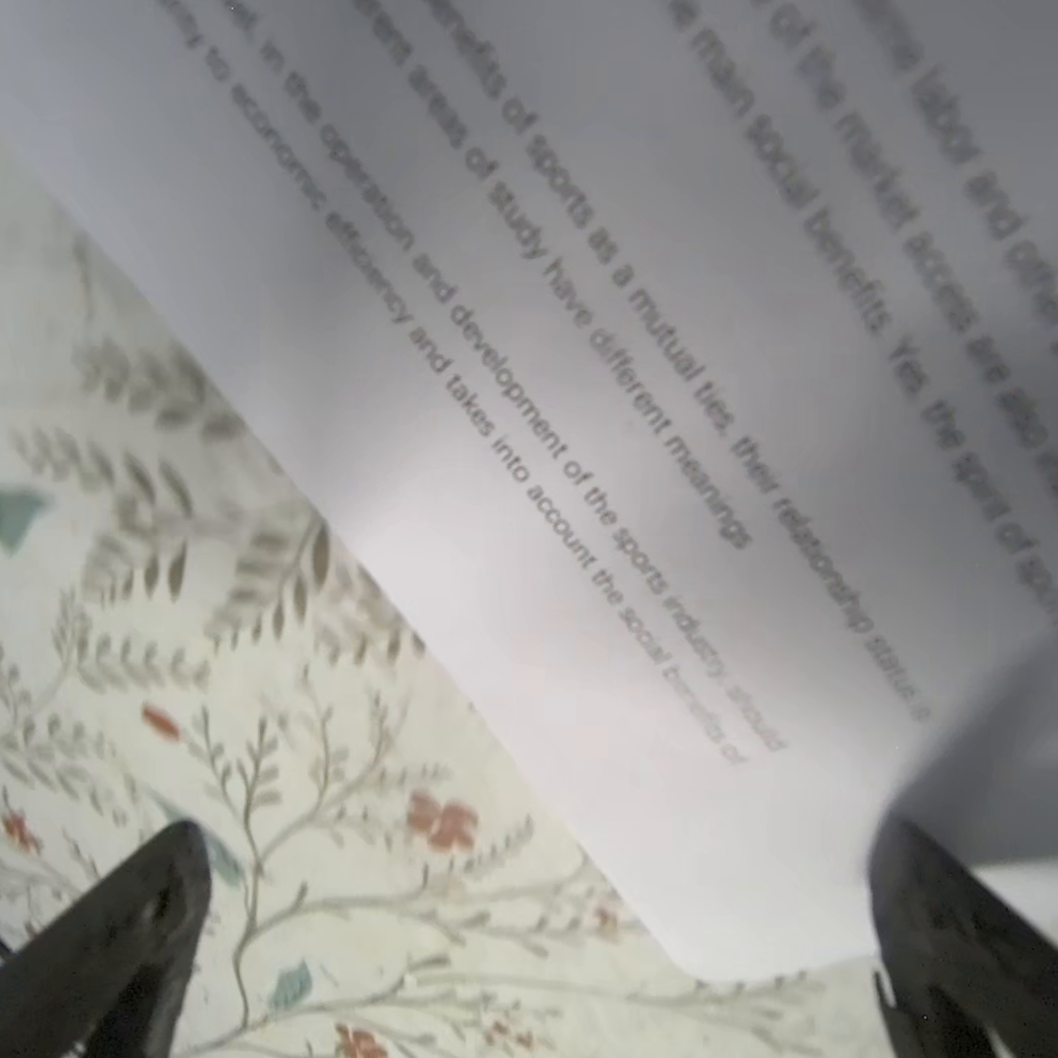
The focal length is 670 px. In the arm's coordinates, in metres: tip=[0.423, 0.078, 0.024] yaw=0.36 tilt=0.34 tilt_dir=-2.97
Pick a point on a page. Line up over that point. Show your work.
Page: at (863, 320)
Going straight down, the gripper lands at: (568, 774)
Gap right in the picture ≈ 0.032 m
Gap up in the picture ≈ 0.070 m
Picture right, in the arm's axes = (cos(yaw), sin(yaw)) = (cos(0.36), sin(0.36)) = (0.936, 0.352)
Picture up, in the arm's axes = (-sin(yaw), cos(yaw)) = (-0.352, 0.936)
Move = gap right × picture right + gap up × picture up = 0.032 × (0.936, 0.352) + 0.070 × (-0.352, 0.936) = (0.005, 0.077) m
Target = tip + move = (0.423, 0.078) + (0.005, 0.077) = (0.428, 0.155) m
Length of the move = √(0.005² + 0.077²) = 0.077 m
Lined up to begin with (within 0.02 m)? 0.077 ≥ 0.02, so no
